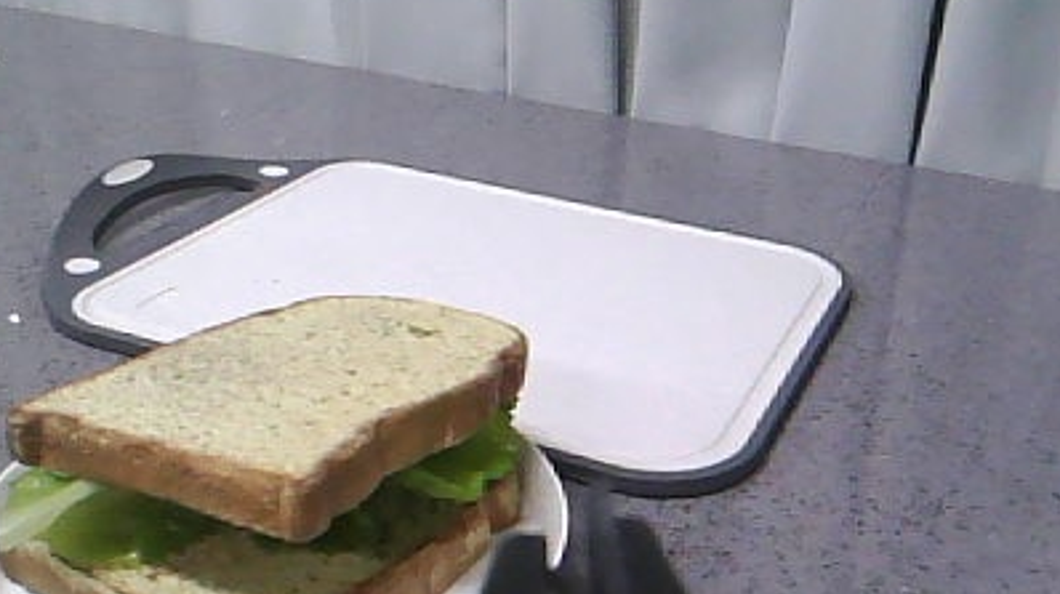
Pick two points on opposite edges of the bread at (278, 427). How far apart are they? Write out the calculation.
Actual size ≈ 13.7 cm
Opposite edges: (109, 484), (525, 345)
Size in pixels = √((525 - 109)² + (484 - 345)²) = 439 px
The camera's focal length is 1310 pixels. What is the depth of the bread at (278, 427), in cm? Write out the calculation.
Depth = focal length · actual size / size in pixels = 1310 · 13.7 / 439 = 40.9 cm
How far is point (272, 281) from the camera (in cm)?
60.4
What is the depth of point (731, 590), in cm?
42.3
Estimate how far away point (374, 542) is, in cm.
39.7
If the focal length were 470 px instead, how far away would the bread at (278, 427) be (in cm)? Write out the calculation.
Depth = focal length · actual size / size in pixels = 470 · 13.7 / 439 = 14.7 cm
